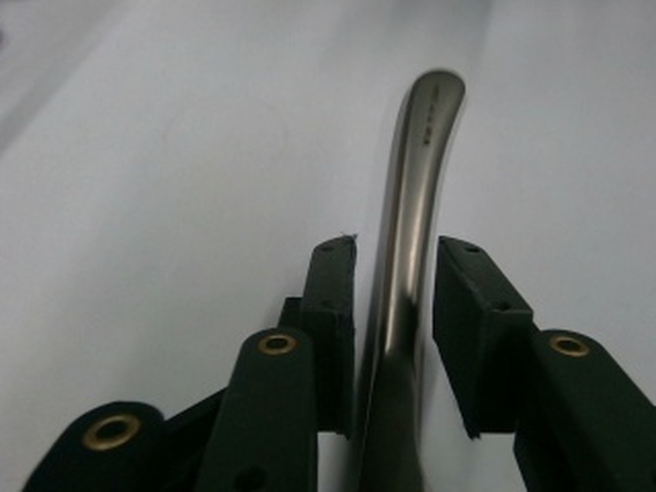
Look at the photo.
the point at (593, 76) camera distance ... 16.1 cm
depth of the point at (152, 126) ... 14.9 cm
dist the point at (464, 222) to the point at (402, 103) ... 5.1 cm
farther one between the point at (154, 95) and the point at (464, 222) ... the point at (154, 95)
